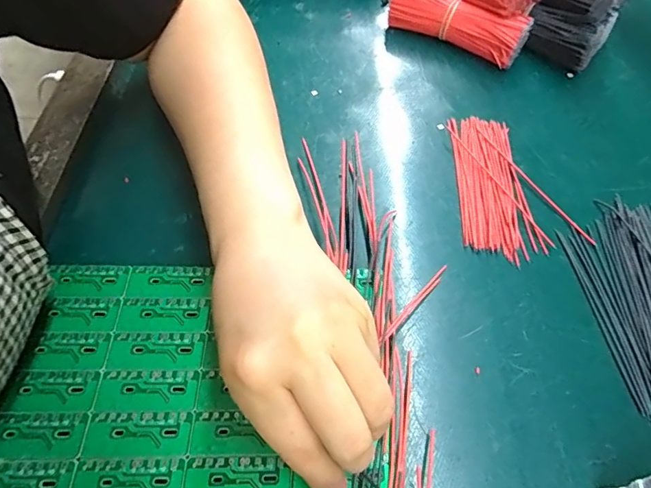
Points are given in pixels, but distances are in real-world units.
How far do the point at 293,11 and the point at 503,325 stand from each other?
34.0cm

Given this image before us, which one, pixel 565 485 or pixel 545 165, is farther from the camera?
pixel 545 165

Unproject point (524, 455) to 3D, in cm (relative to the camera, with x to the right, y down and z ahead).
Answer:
(9.8, 10.4, 21.7)

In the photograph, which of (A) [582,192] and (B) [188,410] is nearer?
(B) [188,410]

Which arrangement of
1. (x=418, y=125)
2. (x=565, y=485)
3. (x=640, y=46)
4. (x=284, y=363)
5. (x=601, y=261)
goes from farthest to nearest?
(x=640, y=46), (x=418, y=125), (x=601, y=261), (x=565, y=485), (x=284, y=363)

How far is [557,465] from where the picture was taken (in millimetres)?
214

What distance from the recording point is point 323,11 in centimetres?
42.4

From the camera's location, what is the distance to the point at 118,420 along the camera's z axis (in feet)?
0.731

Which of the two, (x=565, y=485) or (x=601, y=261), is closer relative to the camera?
(x=565, y=485)

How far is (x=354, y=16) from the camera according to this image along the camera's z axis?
1.382 feet

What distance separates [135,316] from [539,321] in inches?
8.90

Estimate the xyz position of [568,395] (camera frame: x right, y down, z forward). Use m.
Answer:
(0.128, 0.080, 0.232)

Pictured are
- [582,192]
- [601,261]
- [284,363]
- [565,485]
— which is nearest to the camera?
[284,363]

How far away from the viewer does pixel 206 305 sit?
0.840ft

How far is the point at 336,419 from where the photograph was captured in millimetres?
165

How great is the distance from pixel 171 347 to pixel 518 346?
7.39 inches

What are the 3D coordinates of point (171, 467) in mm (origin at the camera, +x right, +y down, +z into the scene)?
(-70, 102, 212)

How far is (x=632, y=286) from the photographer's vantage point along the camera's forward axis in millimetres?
263

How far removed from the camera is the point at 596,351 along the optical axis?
246 millimetres

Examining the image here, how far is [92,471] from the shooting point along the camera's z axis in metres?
0.211

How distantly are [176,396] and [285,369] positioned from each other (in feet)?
0.306

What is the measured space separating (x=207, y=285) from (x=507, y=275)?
0.588 feet

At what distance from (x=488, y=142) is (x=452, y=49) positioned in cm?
11.7
